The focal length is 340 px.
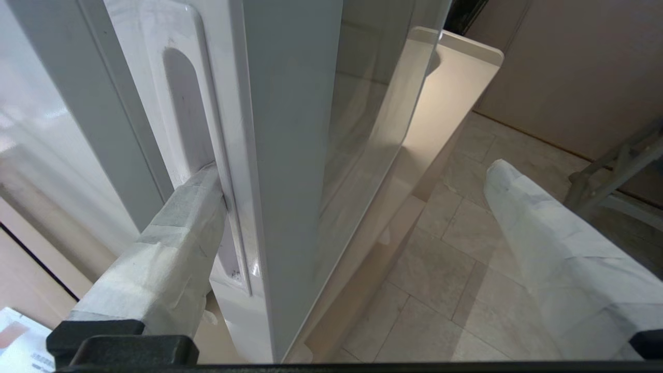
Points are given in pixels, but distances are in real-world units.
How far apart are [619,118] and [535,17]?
69.8cm

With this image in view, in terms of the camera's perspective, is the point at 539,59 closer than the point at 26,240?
No

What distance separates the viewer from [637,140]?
1.46 meters

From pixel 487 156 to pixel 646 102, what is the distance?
765mm

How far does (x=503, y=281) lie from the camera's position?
1.42 metres

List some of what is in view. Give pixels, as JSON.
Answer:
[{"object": "recessed vertical handle", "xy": [178, 104]}]

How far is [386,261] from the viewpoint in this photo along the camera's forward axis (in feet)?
3.19

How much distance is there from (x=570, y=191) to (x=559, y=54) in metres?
0.72

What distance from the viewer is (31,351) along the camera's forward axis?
0.944 ft

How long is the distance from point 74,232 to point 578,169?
232.2 cm

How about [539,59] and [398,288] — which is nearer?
[398,288]

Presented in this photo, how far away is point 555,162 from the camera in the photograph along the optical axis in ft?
6.38

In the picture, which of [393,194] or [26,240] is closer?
[26,240]

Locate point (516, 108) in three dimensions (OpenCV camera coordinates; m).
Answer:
(1.118, -0.507, 2.009)

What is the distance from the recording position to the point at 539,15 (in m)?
1.68

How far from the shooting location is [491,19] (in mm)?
1809

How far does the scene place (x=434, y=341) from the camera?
1.24 m

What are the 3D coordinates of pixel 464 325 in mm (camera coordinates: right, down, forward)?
(513, 514, 1286)
